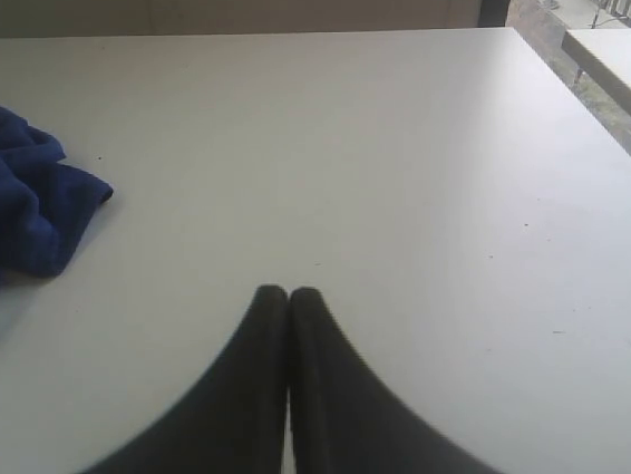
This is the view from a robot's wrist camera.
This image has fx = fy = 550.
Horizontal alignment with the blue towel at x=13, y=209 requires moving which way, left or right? left
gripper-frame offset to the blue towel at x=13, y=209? 17.5 cm left, 7.1 cm down, 23.4 cm forward.
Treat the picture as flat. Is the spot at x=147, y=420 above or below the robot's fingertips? Below.
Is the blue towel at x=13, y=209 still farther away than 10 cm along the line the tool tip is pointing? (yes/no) Yes.
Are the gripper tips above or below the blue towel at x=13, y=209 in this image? Below.
